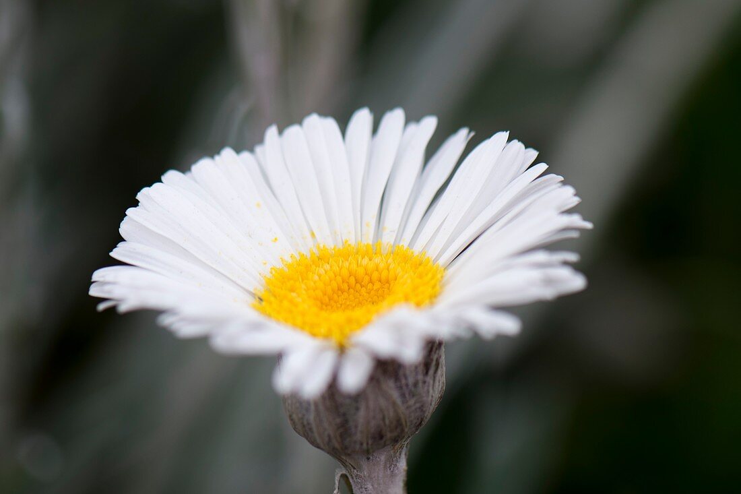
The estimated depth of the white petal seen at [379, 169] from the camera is 9.8 cm.
